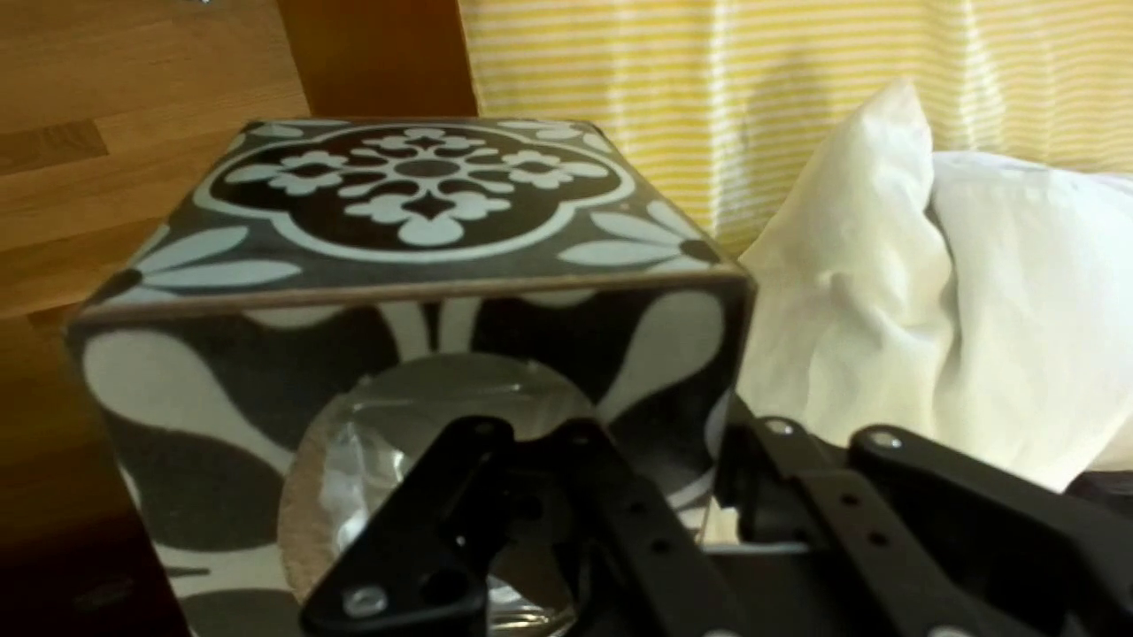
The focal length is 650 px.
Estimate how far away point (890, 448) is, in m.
0.123
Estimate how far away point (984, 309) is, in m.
0.300
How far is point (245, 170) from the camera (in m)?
0.164
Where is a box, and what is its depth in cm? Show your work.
Pixel: (375, 244)
Edges: (110, 433), (705, 236)
Size in pixels = sqrt((705 - 110)^2 + (433 - 236)^2) = 627 px
Real size: about 11.5 cm
Distance from the camera = focal length * real size / size in pixels = 650 * 11.5 / 627 = 11.9 cm
